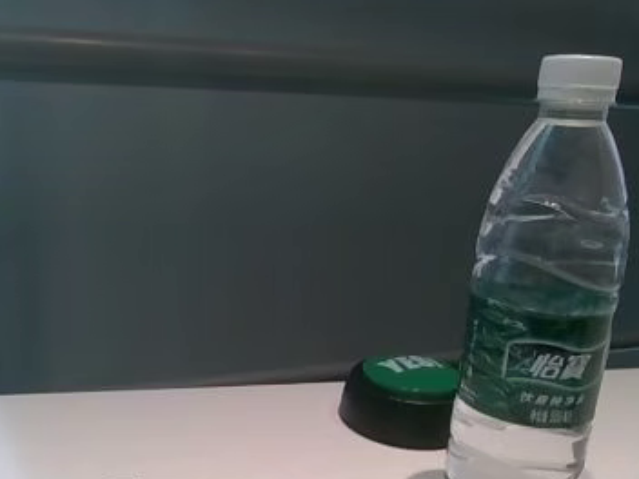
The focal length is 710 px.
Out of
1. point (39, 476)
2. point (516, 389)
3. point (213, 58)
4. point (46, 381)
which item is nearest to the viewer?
point (516, 389)

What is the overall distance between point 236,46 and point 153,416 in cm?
39.2

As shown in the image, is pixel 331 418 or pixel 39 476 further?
pixel 331 418

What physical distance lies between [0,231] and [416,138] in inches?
23.07

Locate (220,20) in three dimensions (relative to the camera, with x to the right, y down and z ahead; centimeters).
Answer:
(-12.6, -27.3, 91.3)

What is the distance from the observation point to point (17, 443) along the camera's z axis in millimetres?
387

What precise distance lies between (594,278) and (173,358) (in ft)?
2.500

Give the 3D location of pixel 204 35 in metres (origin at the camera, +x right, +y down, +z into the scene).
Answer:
(-0.146, -0.255, 0.908)

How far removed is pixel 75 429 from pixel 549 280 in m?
0.282

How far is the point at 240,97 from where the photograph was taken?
0.937 m

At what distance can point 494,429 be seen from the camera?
1.053 ft

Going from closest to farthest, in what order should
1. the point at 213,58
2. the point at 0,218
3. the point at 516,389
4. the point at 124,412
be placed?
1. the point at 516,389
2. the point at 124,412
3. the point at 213,58
4. the point at 0,218

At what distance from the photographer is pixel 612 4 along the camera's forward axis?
3.790ft

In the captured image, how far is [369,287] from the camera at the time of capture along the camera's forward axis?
1.084 m

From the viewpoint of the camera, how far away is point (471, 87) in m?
0.811

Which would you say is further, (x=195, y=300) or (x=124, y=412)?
(x=195, y=300)

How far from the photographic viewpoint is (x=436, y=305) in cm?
114.2

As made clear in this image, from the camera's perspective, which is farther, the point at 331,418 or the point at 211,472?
the point at 331,418

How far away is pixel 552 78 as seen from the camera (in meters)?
0.308

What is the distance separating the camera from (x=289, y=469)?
1.282ft

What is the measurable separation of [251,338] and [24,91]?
45.1 centimetres

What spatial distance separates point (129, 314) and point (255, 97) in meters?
0.333

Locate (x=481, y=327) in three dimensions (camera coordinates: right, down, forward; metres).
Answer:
(0.072, 0.040, 0.324)
